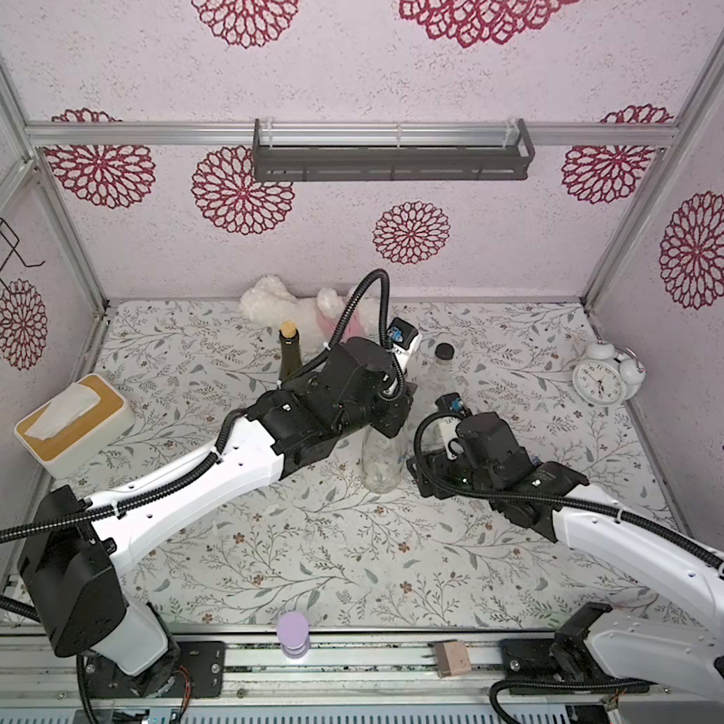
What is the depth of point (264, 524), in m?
0.899
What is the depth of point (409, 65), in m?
0.872
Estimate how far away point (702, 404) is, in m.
0.922
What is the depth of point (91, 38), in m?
0.834
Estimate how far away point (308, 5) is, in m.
0.801
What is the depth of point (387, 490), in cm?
92.8
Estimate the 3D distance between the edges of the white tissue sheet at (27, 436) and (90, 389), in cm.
13.3
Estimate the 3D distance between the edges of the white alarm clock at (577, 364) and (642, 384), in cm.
11.4
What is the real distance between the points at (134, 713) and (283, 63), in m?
1.034
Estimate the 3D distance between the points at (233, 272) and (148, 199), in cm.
24.3
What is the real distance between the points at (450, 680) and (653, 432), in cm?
65.7
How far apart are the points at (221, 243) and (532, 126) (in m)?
0.663
